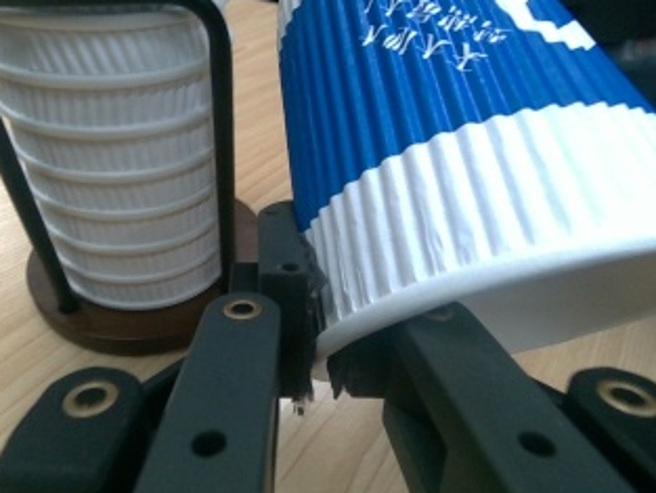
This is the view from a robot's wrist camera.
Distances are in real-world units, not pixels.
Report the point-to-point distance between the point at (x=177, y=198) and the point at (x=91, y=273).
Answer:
Best guess: 0.047 meters.
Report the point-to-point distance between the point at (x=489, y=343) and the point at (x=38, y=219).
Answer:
Best guess: 0.141 meters.
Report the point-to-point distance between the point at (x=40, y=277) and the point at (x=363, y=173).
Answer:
Best guess: 0.163 meters.
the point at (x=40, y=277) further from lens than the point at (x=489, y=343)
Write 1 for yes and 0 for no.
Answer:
1
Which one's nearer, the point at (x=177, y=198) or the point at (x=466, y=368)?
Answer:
It looks like the point at (x=466, y=368) is nearer.
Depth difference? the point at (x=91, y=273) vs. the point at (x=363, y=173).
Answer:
Roughly 0.077 meters farther from the camera.
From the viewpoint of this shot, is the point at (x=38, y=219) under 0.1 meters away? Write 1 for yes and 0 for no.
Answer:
0
